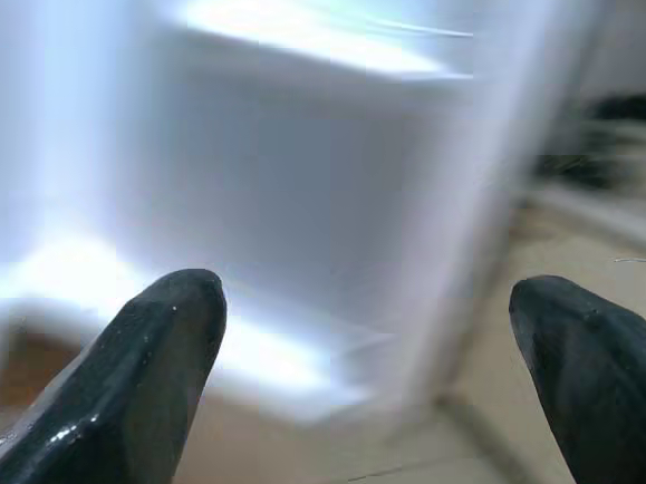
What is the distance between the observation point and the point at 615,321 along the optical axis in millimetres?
69

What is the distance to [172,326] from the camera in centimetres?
7.3

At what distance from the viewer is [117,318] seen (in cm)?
7.6

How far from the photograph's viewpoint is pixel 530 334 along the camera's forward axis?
10.3cm

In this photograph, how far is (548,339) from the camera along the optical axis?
0.089m

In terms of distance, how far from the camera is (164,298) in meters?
0.076

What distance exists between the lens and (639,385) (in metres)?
0.062

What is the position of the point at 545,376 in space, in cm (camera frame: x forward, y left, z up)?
(9.3, -4.6, -2.8)

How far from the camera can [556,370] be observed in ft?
0.276

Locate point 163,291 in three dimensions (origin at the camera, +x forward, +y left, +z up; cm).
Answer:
(7.9, 2.8, -0.9)

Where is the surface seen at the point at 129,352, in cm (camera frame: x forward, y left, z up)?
(6.4, 2.7, -1.6)

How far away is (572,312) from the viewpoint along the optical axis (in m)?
0.077

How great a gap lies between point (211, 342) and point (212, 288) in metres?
0.011
